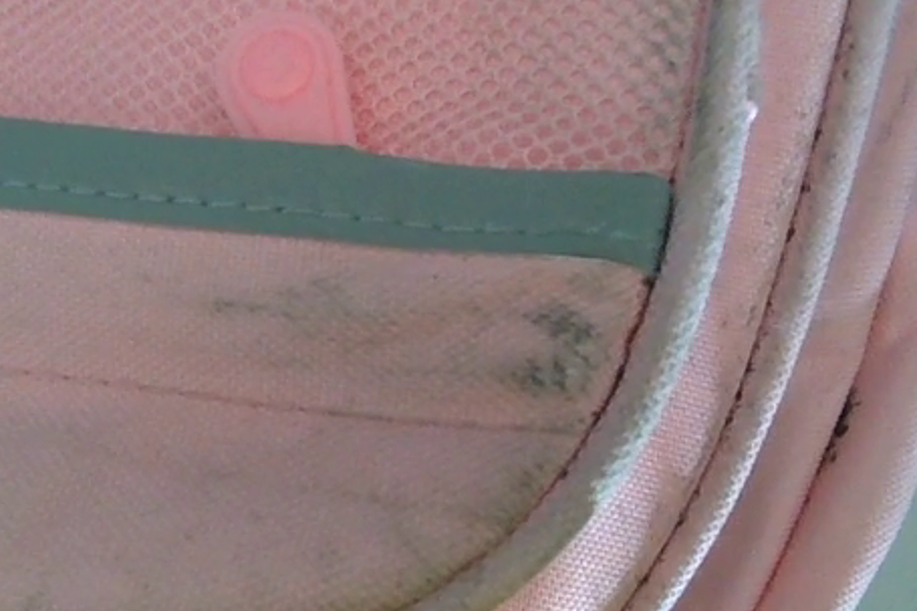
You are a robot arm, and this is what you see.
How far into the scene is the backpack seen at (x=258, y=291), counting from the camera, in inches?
About 3.2 in
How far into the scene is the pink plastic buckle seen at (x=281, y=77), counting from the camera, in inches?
About 3.3 in
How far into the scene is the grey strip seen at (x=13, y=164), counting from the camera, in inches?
About 3.4 in
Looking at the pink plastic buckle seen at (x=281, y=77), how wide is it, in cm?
About 1.4 cm
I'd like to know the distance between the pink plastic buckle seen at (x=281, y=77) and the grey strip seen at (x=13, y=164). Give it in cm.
About 3.1 cm
